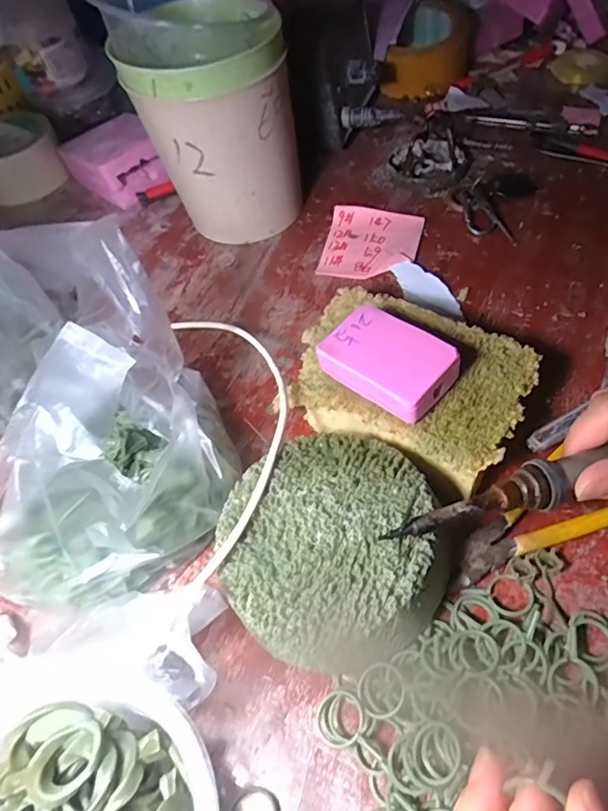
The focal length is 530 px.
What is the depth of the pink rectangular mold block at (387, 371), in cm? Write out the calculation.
Edges: (333, 329), (445, 394)
True size ≈ 6.9 cm
Apparent size = √((445 - 333)² + (394 - 329)²) = 129 px
Distance = focal length × true size / apparent size = 530 × 6.9 / 129 = 28.3 cm
